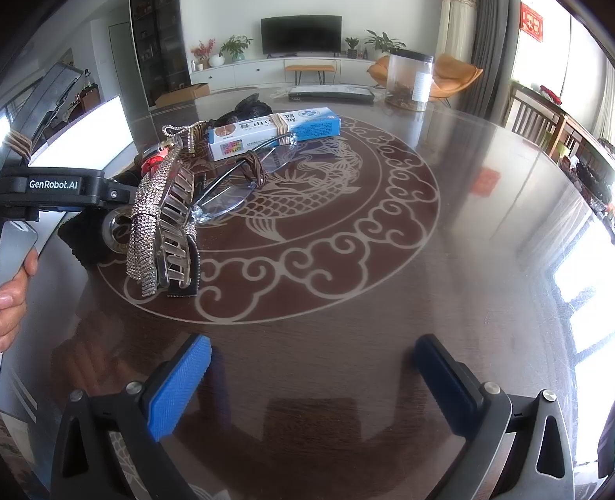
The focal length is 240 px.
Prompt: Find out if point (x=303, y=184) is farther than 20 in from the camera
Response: No

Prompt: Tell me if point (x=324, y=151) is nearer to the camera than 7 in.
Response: No

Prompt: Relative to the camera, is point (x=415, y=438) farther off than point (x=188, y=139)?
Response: No

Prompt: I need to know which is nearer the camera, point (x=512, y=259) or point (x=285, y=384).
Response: point (x=285, y=384)

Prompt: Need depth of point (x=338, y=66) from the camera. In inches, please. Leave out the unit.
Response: 79.8

